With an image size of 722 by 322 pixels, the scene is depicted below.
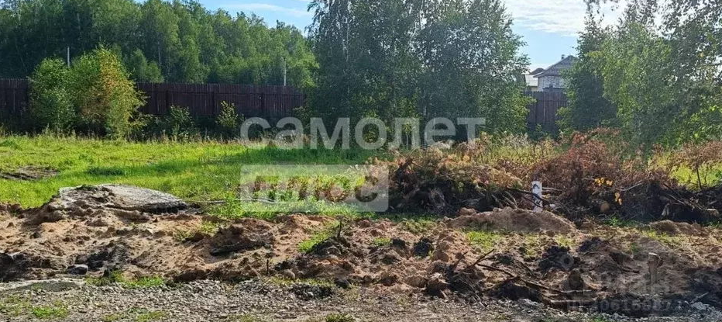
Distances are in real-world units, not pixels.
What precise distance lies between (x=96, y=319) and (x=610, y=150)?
692 centimetres

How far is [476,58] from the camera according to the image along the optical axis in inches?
765

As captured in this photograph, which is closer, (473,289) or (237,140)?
(473,289)

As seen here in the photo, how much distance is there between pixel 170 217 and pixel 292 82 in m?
38.8

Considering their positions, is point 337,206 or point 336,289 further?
point 337,206

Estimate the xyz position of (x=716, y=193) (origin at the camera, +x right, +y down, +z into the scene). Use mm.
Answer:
(5237, 480, 9450)

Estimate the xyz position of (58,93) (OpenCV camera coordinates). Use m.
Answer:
(-10.97, -2.45, 23.09)

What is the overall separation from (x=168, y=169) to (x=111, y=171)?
3.74 feet

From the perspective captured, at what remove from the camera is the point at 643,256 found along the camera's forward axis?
6.14 m

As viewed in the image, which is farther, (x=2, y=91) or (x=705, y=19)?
(x=2, y=91)

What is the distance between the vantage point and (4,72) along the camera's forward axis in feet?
147

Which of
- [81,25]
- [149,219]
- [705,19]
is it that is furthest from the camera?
[81,25]

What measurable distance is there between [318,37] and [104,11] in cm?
3128

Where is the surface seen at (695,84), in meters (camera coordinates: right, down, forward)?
(3.68, -0.83, 7.05)

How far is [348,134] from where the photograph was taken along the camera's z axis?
19535 millimetres

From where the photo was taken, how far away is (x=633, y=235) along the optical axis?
7.17m

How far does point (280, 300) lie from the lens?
5164 mm

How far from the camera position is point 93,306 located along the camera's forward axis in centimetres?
499

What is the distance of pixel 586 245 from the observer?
259 inches

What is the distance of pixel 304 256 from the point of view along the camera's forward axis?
20.8 feet

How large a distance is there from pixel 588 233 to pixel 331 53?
13.0m

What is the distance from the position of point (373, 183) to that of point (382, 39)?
10.2m

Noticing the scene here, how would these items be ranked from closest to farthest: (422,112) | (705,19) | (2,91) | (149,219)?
1. (705,19)
2. (149,219)
3. (422,112)
4. (2,91)
